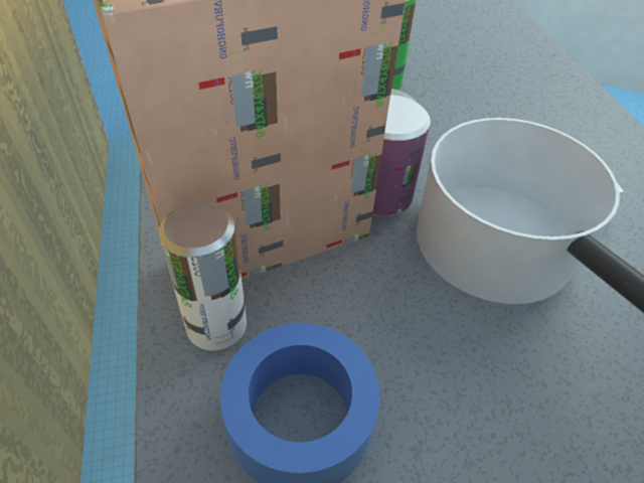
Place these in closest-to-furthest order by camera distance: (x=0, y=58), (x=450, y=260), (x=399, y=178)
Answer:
(x=450, y=260)
(x=399, y=178)
(x=0, y=58)

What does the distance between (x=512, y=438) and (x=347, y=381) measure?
14.0 cm

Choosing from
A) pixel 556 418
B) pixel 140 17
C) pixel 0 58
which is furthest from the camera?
pixel 0 58

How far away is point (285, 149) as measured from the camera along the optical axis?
0.415m

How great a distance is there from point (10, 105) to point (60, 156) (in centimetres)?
32.3

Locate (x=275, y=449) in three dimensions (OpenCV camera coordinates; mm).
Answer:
(-32, 140, 352)

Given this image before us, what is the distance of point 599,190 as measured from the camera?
503 mm

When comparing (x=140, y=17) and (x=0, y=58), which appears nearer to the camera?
(x=140, y=17)

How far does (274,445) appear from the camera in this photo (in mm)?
354

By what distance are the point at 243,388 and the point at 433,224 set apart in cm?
23.6

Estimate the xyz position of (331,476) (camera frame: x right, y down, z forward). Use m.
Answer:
(0.007, 0.163, 0.363)

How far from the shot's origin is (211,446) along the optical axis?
1.311 ft

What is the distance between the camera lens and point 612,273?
403 mm

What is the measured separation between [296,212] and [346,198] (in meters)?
0.052

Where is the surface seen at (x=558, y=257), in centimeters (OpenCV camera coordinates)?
(20.3, 1.3, 44.8)

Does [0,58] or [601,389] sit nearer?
[601,389]

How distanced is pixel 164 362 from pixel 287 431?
12.2 cm

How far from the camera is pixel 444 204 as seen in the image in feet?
1.534

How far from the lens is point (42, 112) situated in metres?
1.361

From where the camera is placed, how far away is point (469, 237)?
0.459m

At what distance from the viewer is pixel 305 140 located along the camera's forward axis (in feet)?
1.370

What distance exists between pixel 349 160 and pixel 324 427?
22.3 cm

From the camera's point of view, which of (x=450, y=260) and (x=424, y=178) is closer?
(x=450, y=260)
